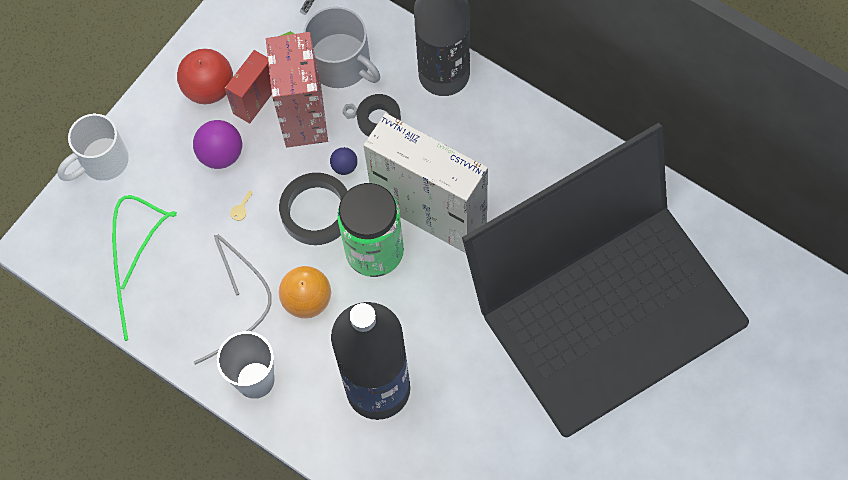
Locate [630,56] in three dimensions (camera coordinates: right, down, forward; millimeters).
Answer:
(298, -265, 2204)

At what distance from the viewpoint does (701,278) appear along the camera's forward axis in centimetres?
211.2

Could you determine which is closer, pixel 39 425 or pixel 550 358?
pixel 550 358

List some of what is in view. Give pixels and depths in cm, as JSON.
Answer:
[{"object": "box", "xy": [428, 180], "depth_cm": 198.3}, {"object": "jar", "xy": [371, 229], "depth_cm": 200.2}]

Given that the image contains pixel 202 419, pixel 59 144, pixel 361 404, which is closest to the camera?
pixel 361 404

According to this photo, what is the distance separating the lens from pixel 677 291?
210.6cm

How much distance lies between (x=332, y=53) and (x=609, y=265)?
0.52m

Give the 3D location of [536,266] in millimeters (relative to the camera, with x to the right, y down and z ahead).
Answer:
(153, 36, 2082)

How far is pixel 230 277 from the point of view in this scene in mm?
2143

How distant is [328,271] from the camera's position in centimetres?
214.7

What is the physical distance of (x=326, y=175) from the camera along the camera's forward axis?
7.135 feet

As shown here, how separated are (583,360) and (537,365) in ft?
0.21

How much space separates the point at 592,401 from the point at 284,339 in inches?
16.95

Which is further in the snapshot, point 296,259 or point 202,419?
point 202,419

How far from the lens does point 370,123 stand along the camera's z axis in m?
2.21

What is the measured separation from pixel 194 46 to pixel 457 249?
1.677 feet

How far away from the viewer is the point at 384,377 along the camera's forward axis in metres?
1.89

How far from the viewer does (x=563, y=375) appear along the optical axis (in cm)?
206.9
